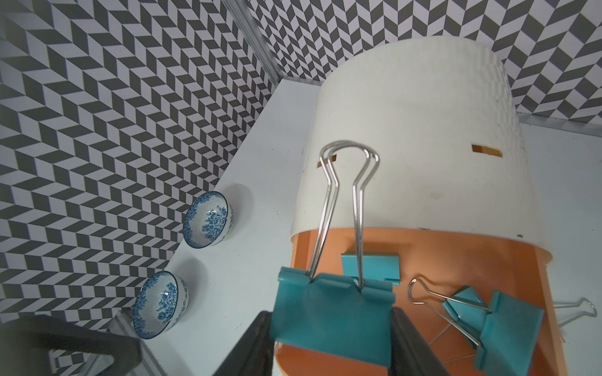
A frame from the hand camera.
To line the gripper up with the teal binder clip located at x=332, y=319, it needs to move 3 mm to the right.
